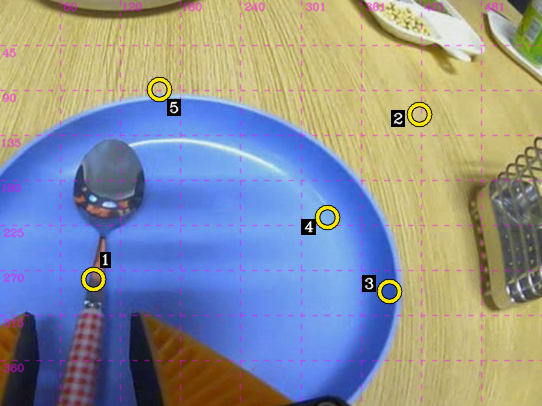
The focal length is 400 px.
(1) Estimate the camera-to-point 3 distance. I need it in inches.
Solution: 7.3 inches
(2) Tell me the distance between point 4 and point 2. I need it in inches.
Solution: 6.1 inches
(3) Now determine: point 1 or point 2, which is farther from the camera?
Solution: point 2
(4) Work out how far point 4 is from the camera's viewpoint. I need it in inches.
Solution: 8.7 inches
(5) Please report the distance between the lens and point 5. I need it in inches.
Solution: 10.0 inches
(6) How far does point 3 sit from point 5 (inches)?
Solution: 7.9 inches
